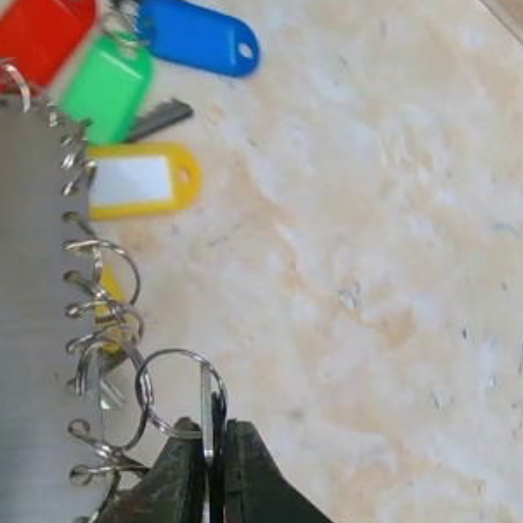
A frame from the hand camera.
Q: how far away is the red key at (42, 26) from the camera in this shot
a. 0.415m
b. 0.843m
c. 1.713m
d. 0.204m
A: d.
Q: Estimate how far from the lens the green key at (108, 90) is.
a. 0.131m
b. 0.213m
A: b.
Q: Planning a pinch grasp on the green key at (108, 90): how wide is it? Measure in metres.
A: 0.021m
